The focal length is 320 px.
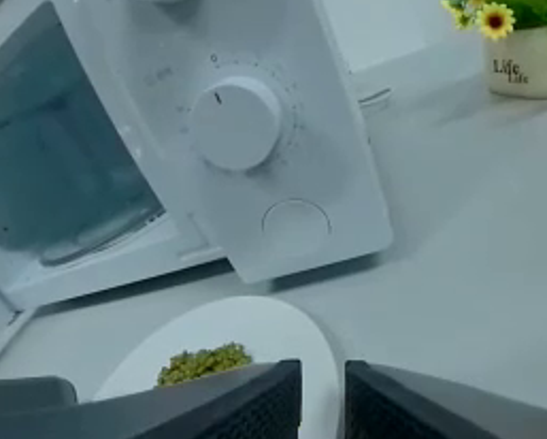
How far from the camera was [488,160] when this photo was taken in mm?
214

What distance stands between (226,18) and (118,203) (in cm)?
34.6

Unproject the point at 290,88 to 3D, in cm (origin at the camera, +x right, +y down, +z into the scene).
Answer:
(0.6, -5.4, 12.7)

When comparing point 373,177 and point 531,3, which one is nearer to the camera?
point 373,177

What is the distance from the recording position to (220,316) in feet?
0.633

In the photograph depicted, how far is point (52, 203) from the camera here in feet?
1.413

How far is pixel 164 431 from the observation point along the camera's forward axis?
66mm

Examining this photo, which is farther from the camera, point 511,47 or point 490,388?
point 511,47

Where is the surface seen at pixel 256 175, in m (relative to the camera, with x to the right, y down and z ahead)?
(-0.008, -0.021, 0.152)

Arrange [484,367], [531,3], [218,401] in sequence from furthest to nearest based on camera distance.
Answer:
1. [531,3]
2. [484,367]
3. [218,401]

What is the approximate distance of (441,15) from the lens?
0.752 m

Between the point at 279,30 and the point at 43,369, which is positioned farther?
the point at 43,369

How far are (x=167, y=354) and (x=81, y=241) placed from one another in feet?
0.701

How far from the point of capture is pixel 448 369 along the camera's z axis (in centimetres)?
11.3

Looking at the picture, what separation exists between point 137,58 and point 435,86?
1.469 ft

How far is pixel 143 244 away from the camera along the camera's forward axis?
244 millimetres

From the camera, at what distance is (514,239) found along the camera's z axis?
0.477 ft

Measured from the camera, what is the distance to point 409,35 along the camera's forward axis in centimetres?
78.9

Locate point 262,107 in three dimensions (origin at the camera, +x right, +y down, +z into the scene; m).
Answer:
(-0.005, -0.042, 0.119)

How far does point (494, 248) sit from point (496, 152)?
0.381 ft

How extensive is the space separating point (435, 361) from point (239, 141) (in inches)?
4.81

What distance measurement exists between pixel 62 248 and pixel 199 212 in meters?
0.260

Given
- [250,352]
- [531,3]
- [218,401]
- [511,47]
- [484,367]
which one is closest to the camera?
[218,401]
